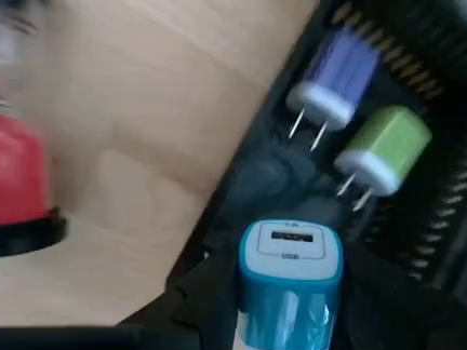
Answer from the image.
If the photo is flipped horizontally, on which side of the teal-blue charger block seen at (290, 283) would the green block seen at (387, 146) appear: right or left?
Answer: left
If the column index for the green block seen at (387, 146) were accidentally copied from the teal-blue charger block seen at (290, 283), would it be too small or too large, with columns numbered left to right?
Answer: too small
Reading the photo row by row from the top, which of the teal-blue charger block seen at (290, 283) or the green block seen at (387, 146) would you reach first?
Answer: the green block
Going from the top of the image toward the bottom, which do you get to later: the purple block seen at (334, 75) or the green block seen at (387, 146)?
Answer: the green block
